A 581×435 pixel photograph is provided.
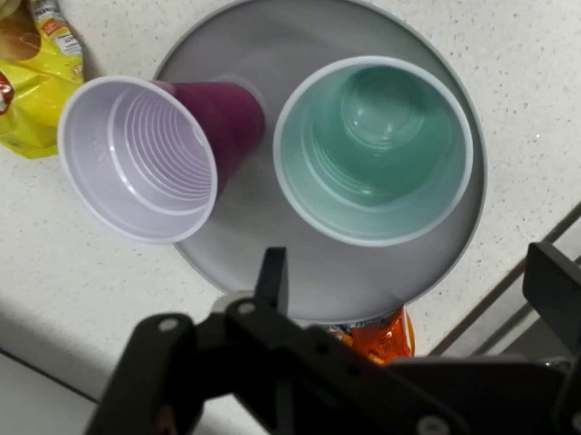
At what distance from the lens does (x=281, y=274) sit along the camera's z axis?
0.446ft

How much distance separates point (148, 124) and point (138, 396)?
0.235 meters

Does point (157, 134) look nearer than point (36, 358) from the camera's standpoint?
Yes

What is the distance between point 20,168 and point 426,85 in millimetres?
363

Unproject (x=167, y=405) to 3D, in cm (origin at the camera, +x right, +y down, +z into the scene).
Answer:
(-2.4, 3.6, 8.8)

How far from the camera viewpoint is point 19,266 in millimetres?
478

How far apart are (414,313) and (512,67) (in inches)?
8.38

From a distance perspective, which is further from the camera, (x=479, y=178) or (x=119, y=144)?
(x=479, y=178)

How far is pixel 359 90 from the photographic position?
0.296 m

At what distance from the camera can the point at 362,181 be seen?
0.307 m

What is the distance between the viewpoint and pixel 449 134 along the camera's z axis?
27.6 cm

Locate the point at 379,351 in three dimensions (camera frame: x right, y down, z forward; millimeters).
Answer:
(72, 108, 351)

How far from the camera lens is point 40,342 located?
1.724ft

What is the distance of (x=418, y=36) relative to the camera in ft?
0.911

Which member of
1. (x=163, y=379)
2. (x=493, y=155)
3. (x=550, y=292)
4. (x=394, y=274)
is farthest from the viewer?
(x=394, y=274)

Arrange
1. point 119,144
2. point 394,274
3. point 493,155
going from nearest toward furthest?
point 119,144 < point 493,155 < point 394,274

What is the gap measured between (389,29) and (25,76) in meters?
0.239

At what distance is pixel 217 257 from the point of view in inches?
15.63

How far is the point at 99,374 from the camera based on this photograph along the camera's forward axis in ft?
1.726

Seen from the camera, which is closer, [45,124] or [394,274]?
[45,124]

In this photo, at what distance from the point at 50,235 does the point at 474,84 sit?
40.4 centimetres

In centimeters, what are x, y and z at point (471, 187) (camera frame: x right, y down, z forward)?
(13.1, -2.2, 31.0)

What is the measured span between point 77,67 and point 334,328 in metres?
0.283
